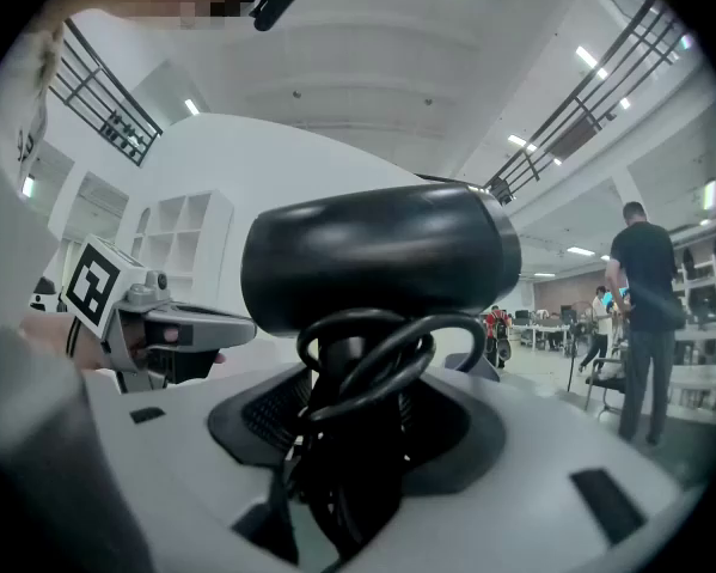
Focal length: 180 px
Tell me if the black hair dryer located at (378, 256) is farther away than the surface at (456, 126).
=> no
